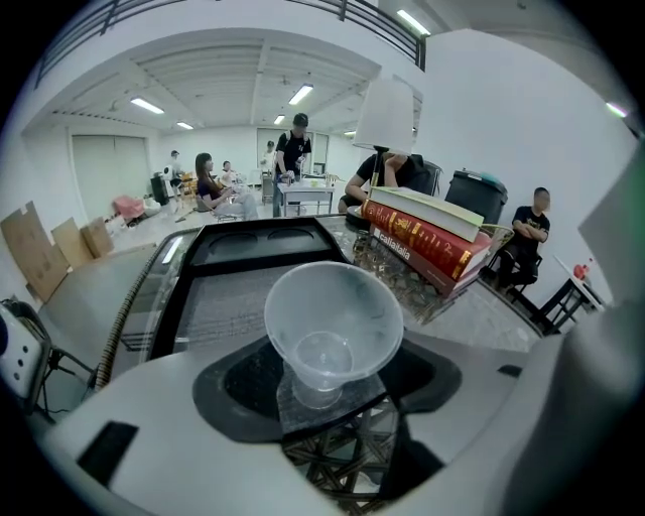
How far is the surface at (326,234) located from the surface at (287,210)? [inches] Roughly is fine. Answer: It's about 76in.
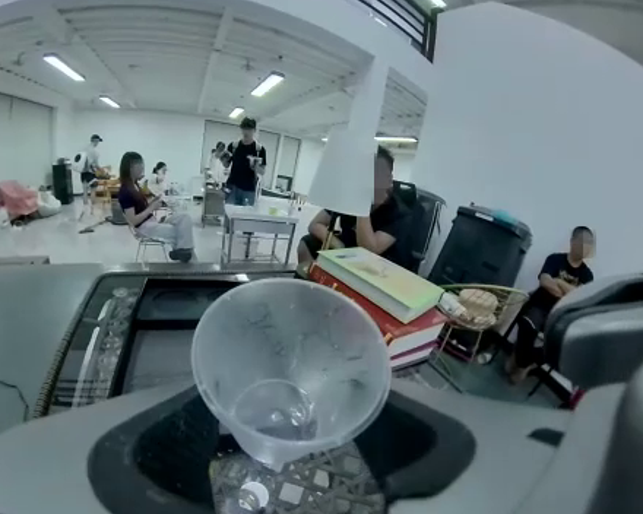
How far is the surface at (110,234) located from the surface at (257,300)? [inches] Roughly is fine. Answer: It's about 155in.
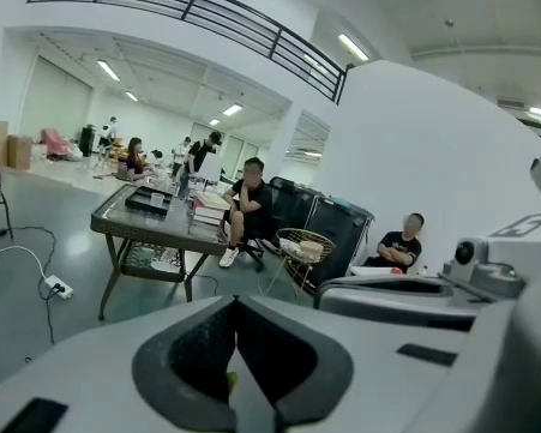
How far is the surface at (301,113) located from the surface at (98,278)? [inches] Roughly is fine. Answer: It's about 150in.
